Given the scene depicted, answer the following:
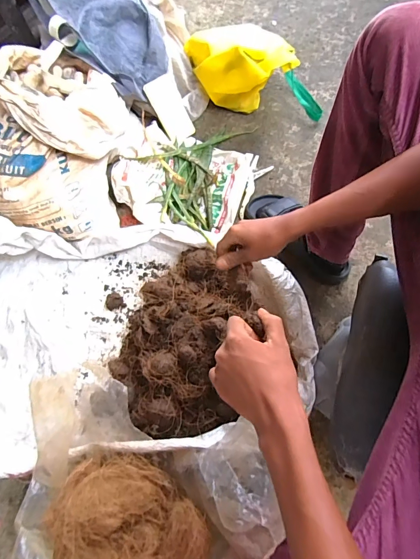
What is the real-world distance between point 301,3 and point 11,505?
5.032 ft

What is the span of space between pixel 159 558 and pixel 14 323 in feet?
1.736

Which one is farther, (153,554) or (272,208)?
(272,208)

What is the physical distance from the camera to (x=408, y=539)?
0.311 m

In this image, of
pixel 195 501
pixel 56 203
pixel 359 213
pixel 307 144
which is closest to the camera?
pixel 359 213

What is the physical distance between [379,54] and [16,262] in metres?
0.807

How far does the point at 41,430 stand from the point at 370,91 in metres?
0.738

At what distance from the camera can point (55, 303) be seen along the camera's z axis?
78.6 cm

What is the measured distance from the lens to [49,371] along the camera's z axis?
74.0 cm

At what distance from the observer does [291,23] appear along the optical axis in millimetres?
1020

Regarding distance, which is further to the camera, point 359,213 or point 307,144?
point 307,144

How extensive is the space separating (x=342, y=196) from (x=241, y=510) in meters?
0.459

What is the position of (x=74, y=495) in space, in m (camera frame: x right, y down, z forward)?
(-0.215, 0.335, 0.578)

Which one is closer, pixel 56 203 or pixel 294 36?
pixel 56 203

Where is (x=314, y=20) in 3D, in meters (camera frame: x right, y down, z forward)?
(0.335, -0.836, 1.019)

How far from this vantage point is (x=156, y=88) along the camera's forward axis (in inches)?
33.26

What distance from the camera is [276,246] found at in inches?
19.01

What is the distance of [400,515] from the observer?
32.6cm

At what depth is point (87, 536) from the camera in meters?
0.548

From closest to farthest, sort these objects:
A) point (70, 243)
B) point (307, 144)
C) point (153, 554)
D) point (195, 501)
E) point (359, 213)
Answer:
point (359, 213), point (153, 554), point (195, 501), point (70, 243), point (307, 144)

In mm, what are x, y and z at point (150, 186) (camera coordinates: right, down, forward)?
(-147, -238, 822)

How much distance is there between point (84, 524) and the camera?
0.539 meters

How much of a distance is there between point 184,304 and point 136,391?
0.200 metres
